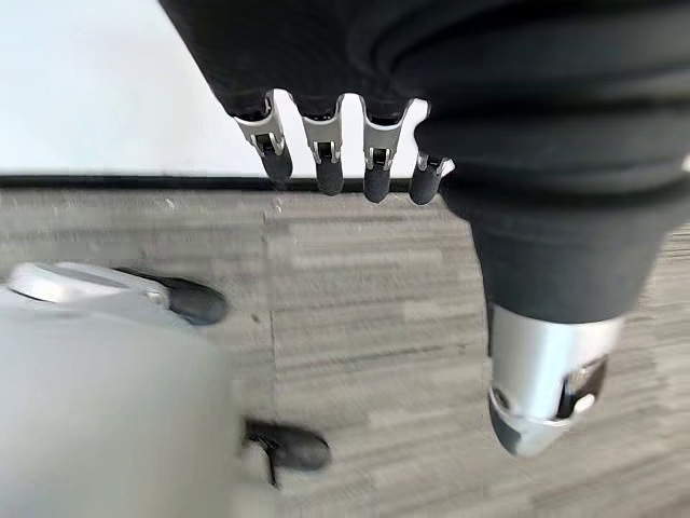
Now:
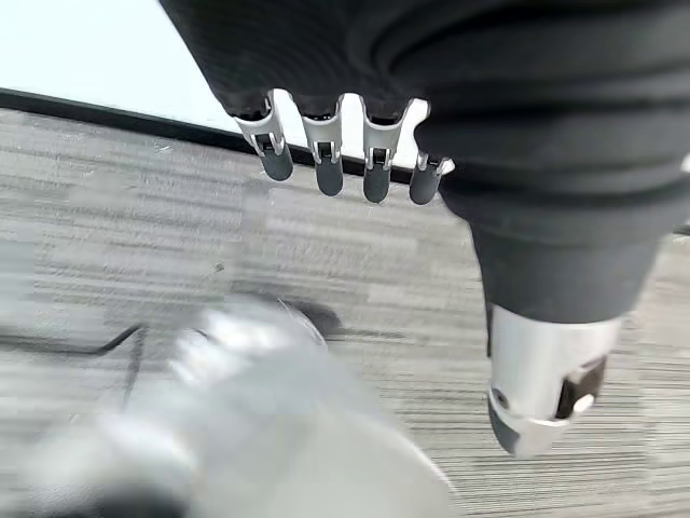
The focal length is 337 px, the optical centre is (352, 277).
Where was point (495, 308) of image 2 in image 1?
on the gripper
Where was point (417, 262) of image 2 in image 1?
[449, 271]
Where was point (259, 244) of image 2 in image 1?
[288, 287]
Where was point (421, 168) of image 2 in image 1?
on the gripper
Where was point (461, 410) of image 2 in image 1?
hidden
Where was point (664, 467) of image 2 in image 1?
out of view
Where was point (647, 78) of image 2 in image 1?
on the gripper
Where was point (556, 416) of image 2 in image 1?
on the gripper
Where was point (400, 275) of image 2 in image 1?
[433, 288]
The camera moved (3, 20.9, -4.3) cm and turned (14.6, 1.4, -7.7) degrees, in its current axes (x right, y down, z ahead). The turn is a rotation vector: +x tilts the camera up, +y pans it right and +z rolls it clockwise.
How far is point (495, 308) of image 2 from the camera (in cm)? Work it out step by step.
In image 1: it moves with the camera, so can't triangulate
Depth by eye ≈ 6.8 cm
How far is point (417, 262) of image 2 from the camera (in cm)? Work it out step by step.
In image 1: (449, 271)
Lens distortion: small
With the camera's turn undone = (449, 271) rotated by (-14.6, -1.4, 7.7) degrees = (437, 371)
Parallax in y = 371 − 262 = 109 px
Pixels from centre = 371 − 277 = 94 px
Depth = (focal length × move down − pixels from centre × move ahead) ÷ parallax = (337 × 20.9 − 94 × (-4.3)) ÷ 109 = (7043.3 − (-404.2)) ÷ 109 = 7447.5 ÷ 109 = 68.3 cm
